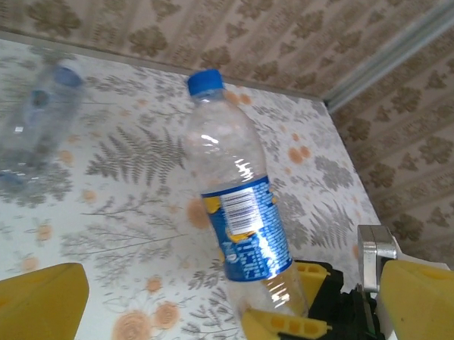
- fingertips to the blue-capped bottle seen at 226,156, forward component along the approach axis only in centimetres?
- It's 14.2 cm.
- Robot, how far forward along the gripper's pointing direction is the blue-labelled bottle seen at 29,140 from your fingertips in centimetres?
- About 25.8 cm along the axis.
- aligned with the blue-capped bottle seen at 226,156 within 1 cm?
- no
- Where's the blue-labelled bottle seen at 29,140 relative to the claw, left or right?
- It's left for the blue-labelled bottle seen at 29,140.
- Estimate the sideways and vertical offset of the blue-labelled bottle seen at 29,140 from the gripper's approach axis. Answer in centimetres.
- The gripper should go 23.9 cm left and 5.1 cm down.
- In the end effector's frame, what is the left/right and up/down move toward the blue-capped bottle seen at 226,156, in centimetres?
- The sideways and vertical offset from the gripper's axis to the blue-capped bottle seen at 226,156 is 0.3 cm left and 2.1 cm down.
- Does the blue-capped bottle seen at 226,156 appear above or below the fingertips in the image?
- The blue-capped bottle seen at 226,156 appears above the fingertips in the image.
